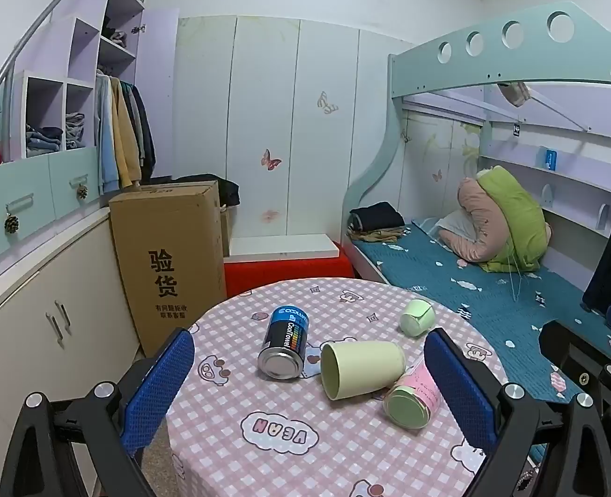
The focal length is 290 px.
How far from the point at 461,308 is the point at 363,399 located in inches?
36.19

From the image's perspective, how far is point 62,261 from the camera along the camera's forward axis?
2.217 ft

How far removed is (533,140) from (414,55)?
102.2 cm

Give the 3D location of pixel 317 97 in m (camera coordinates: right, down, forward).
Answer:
(0.073, -0.960, 1.661)

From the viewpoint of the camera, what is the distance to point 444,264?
4.896 feet

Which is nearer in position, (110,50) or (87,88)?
(87,88)

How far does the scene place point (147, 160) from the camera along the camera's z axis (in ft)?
4.623

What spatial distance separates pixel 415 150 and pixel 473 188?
0.538 m

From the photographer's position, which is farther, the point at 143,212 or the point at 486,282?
the point at 486,282

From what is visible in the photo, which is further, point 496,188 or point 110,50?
point 496,188

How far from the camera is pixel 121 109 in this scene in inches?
41.80

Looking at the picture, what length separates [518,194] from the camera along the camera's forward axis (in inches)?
53.86

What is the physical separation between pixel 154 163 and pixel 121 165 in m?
0.428

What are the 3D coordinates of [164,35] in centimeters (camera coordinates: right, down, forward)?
(-86.0, -129.1, 124.4)

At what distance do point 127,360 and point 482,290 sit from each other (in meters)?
1.734

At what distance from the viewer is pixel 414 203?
2050 mm

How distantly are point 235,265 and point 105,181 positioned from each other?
0.825 metres

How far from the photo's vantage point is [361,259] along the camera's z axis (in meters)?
1.673

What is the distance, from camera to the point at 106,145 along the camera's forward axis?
1.006 metres

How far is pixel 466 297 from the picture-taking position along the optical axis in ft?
3.826

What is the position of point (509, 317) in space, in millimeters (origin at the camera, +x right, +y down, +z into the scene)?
(868, 293, 982)

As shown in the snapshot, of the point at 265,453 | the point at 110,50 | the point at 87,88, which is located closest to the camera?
the point at 265,453

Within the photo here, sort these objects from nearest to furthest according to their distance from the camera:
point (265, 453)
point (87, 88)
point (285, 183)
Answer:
point (265, 453) < point (87, 88) < point (285, 183)
